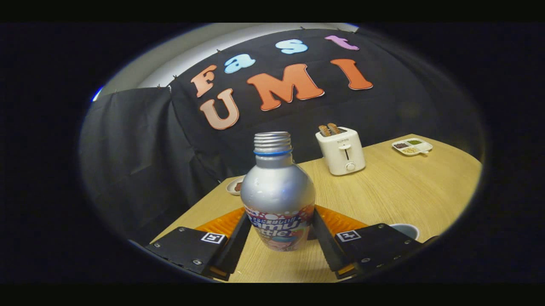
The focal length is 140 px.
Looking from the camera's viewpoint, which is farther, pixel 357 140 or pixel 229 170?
pixel 229 170

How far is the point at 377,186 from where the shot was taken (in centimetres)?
29.3

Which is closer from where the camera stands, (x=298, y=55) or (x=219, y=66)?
(x=298, y=55)

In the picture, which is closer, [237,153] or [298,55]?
[298,55]

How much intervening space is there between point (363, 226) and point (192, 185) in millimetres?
1372

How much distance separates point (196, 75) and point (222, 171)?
105.8 centimetres

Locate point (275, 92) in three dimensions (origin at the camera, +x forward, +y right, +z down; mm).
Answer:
(725, -2, -438)

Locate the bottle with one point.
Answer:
[277, 199]

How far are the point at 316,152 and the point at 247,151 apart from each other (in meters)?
0.48

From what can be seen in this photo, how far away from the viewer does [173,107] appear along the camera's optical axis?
39.95 inches

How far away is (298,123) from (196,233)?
77.5 centimetres

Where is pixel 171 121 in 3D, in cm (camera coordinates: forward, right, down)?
(100.8, -99.5, -40.5)

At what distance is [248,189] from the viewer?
0.10 meters

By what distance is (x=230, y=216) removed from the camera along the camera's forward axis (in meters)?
0.11

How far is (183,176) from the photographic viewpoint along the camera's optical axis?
1078mm

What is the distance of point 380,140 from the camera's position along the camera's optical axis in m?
0.63

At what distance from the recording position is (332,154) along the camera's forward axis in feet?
1.39

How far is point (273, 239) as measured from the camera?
0.370 ft
